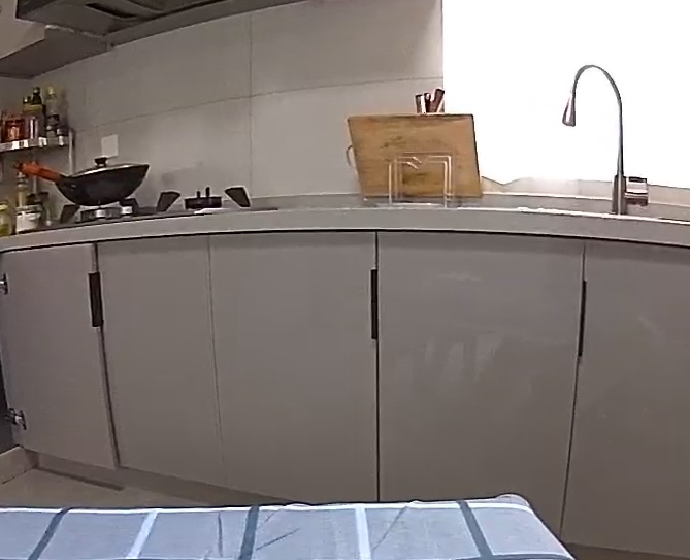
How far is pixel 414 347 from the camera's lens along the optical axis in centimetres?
133.3

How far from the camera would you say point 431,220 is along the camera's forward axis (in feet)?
4.198

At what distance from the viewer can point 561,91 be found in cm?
168.0

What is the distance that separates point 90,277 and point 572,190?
1.345 meters

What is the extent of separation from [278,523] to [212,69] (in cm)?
187.4

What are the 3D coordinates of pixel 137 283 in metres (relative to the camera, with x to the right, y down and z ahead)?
(-0.541, -0.007, 1.614)

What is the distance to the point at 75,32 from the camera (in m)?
2.052

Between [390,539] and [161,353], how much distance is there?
1191 millimetres

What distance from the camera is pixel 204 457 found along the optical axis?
1590 mm

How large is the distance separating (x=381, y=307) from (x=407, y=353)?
112 millimetres

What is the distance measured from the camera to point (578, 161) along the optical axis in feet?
5.507

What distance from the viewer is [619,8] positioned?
1588 mm

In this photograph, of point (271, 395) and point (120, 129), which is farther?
point (120, 129)

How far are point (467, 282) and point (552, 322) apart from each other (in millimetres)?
188

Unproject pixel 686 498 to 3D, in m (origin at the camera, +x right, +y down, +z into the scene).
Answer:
(0.708, 0.423, 1.121)

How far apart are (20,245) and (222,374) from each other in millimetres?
816

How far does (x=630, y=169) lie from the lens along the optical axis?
5.321 ft

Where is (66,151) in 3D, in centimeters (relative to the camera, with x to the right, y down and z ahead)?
(-112.0, -56.7, 239.2)

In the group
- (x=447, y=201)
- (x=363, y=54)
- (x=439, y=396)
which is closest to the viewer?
(x=439, y=396)

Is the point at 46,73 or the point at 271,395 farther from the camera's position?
the point at 46,73

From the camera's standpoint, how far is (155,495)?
1676 mm

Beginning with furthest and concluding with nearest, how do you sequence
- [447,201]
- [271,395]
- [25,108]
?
[25,108] > [447,201] > [271,395]

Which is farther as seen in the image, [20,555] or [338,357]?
[338,357]
